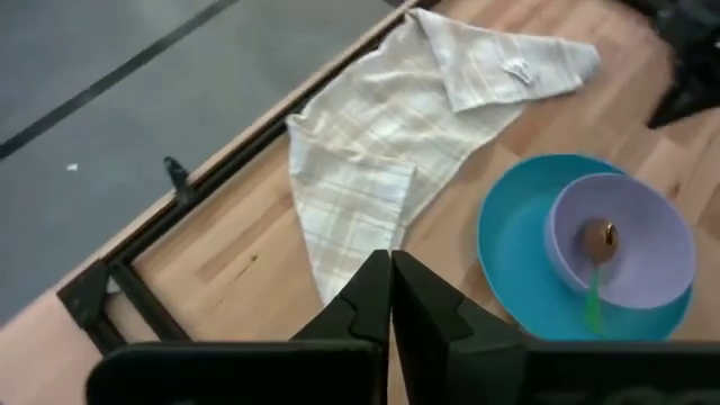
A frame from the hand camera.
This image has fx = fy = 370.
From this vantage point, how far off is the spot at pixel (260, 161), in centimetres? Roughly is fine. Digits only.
52
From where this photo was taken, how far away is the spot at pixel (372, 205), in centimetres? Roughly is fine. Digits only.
48
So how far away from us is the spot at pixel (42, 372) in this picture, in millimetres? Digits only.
412
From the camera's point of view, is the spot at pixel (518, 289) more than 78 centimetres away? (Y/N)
N
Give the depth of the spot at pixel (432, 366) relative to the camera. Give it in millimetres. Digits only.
66
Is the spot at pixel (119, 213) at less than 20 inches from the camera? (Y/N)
N
